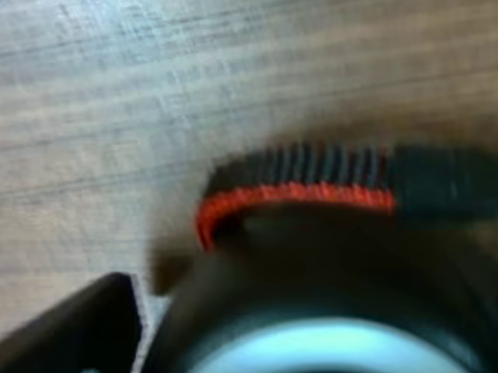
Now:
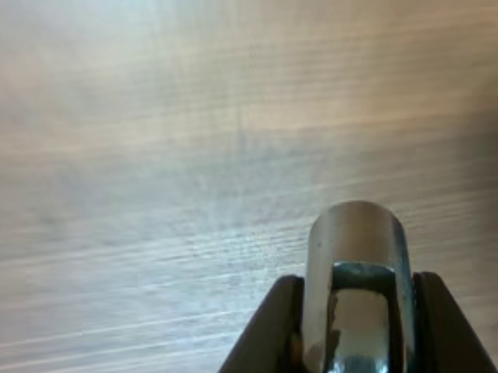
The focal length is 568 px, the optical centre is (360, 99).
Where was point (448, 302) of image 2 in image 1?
on the gripper
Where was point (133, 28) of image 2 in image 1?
out of view
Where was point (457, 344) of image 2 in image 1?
on the gripper
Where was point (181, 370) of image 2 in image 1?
out of view
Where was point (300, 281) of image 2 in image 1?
on the gripper
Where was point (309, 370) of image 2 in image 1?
on the gripper
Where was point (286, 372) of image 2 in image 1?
on the gripper
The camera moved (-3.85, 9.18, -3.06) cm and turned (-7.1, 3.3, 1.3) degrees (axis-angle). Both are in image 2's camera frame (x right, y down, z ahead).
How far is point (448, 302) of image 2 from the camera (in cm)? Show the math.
Same point in image 1: it moves with the camera, so can't triangulate
Depth by eye ≈ 8.0 cm
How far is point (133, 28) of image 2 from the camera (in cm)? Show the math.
Same point in image 1: out of view, so can't triangulate
Depth by eye ≈ 15.6 cm
